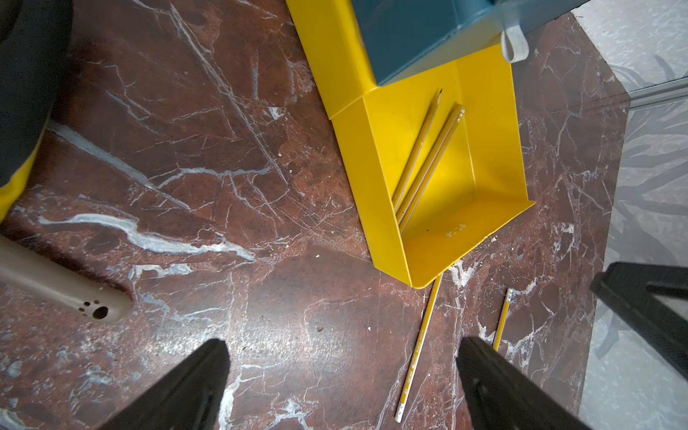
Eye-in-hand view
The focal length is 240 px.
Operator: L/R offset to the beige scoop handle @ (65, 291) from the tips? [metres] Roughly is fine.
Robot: Left 0.16 m.
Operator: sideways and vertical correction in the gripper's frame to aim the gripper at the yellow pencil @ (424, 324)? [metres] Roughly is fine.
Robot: Right 0.10 m, down 0.16 m.
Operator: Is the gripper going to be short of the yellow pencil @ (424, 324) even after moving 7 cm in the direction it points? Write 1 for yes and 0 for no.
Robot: 1
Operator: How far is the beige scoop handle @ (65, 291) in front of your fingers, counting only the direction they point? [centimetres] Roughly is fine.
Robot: Approximately 5 cm.
